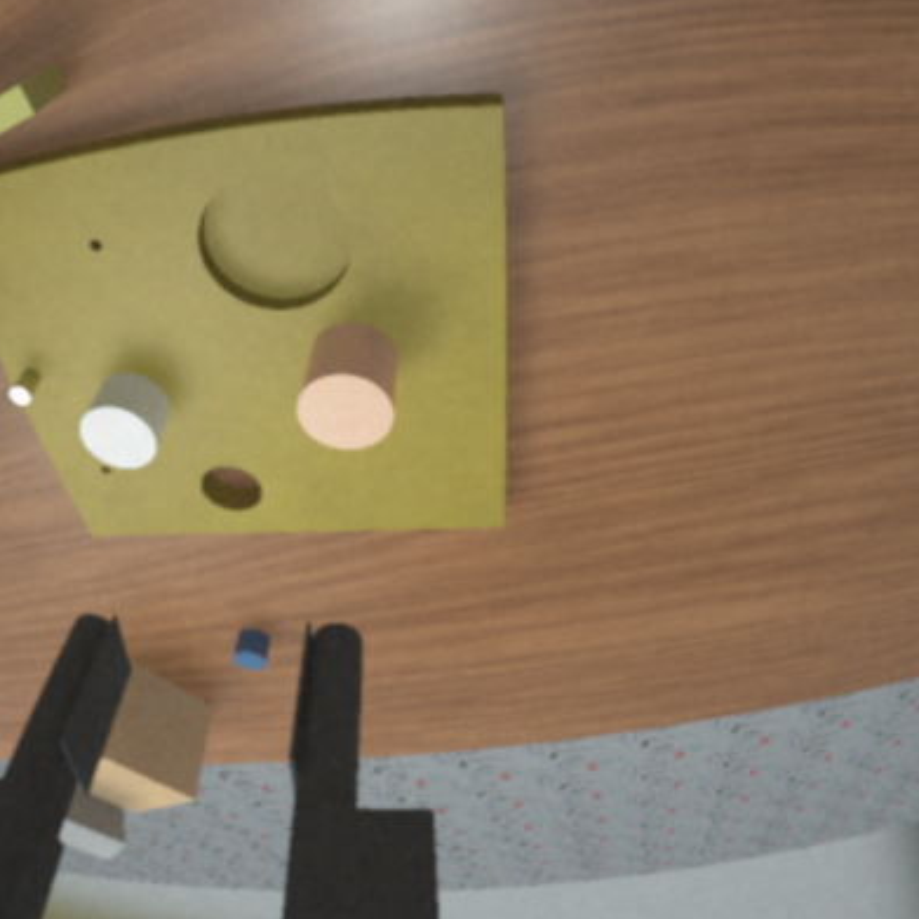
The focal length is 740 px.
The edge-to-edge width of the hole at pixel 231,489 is 23 millimeters.
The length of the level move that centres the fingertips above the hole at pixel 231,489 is 75 millimeters.
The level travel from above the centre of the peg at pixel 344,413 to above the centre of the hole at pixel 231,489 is 74 millimeters.
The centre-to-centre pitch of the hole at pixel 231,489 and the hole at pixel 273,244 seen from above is 98 millimeters.
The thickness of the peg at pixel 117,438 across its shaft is 25 millimeters.
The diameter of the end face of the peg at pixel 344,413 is 26 millimeters.
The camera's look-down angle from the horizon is 46°.
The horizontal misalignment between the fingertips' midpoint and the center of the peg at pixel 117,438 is 65 millimeters.
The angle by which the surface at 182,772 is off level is 90°.
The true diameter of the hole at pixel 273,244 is 42 millimeters.
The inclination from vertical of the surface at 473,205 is 90°.
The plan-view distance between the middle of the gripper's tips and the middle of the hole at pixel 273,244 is 27 millimeters.
